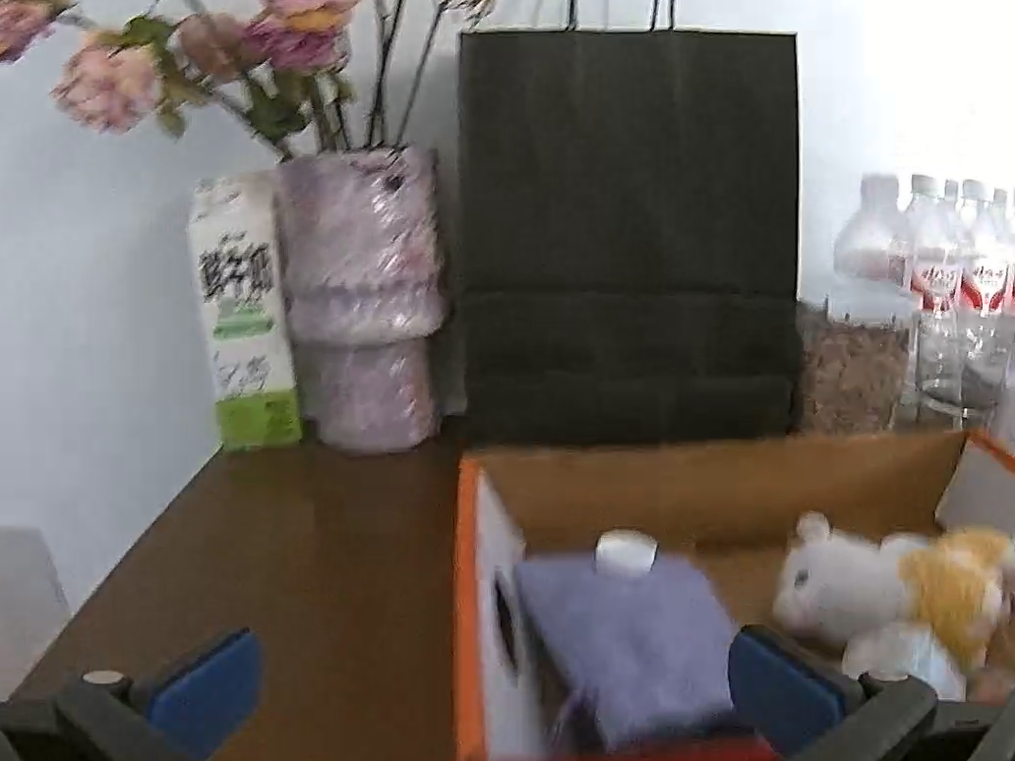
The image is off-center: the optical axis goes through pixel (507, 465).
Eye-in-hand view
[request] What is the camera-relative position of the mottled purple vase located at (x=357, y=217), in inches, with the axes x right, y down, z forward?
[reply] [-4.0, -6.7, 20.1]
